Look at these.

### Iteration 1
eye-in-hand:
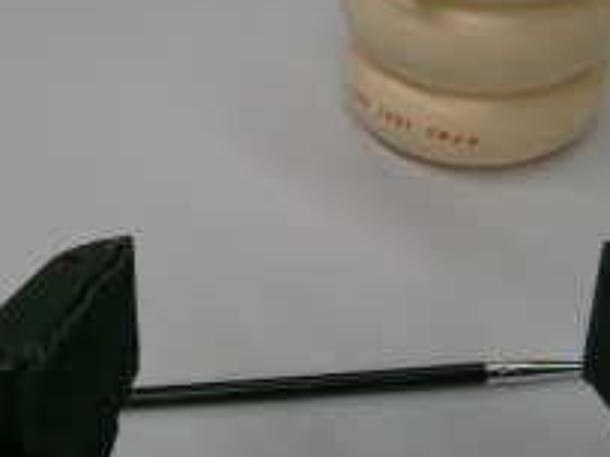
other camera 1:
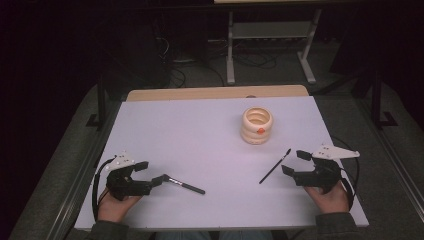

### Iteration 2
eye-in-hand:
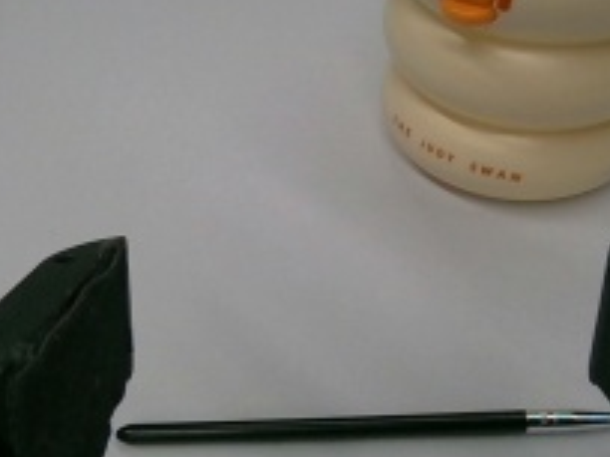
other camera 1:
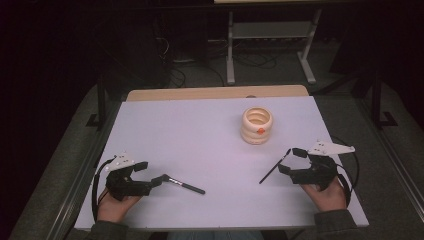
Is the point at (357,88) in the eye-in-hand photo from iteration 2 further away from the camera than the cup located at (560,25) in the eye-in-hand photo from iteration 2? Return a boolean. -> true
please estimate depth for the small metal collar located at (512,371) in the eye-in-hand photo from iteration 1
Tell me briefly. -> 180 mm or so.
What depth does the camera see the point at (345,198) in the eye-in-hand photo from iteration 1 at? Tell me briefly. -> I'd say 235 mm.
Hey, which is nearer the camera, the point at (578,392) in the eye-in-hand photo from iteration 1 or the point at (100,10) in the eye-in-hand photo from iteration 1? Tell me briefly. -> The point at (578,392) in the eye-in-hand photo from iteration 1 is nearer the lens.
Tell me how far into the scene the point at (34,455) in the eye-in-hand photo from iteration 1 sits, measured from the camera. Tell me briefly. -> Roughly 66 mm.
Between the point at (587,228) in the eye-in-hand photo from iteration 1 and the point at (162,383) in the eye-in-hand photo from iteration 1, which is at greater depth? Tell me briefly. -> The point at (587,228) in the eye-in-hand photo from iteration 1 is further away.
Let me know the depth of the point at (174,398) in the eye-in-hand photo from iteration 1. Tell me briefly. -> It's roughly 181 mm from the lens.
